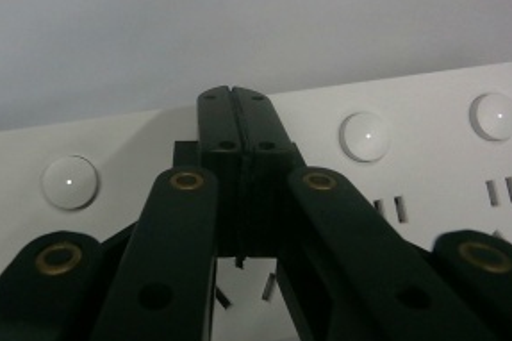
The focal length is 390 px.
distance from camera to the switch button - 11 cm
